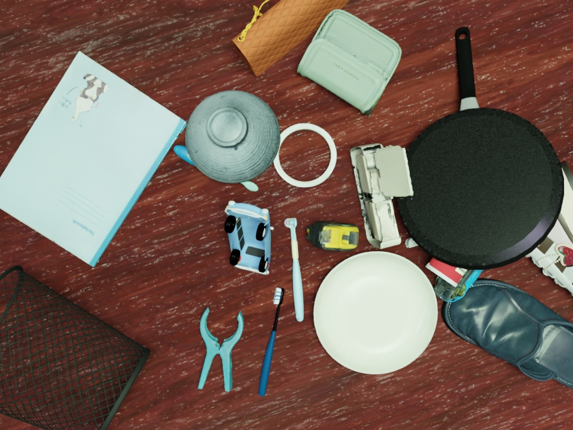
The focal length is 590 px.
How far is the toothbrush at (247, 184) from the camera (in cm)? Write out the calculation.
Edge pixels: (173, 147), (256, 191)
True span across the view ≈ 13.7 cm
Span in the image = √((256 − 173)² + (191 − 147)²) = 94 px
Distance = focal length × true span / span in the image = 590 × 13.7 / 94 = 86.0 cm
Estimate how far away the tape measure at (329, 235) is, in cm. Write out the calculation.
Edge pixels: (306, 233), (358, 238)
True span across the view ≈ 7.5 cm
Span in the image = √((358 − 306)² + (238 − 233)²) = 52 px
Distance = focal length × true span / span in the image = 590 × 7.5 / 52 = 85.1 cm
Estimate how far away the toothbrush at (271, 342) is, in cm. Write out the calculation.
Edge pixels: (280, 287), (261, 396)
True span across the view ≈ 16.5 cm
Span in the image = √((280 − 261)² + (396 − 287)²) = 111 px
Distance = focal length × true span / span in the image = 590 × 16.5 / 111 = 87.7 cm
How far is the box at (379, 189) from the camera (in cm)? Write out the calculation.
Edge pixels: (374, 143), (394, 246)
True span across the view ≈ 14.0 cm
Span in the image = √((394 − 374)² + (246 − 143)²) = 105 px
Distance = focal length × true span / span in the image = 590 × 14.0 / 105 = 78.7 cm
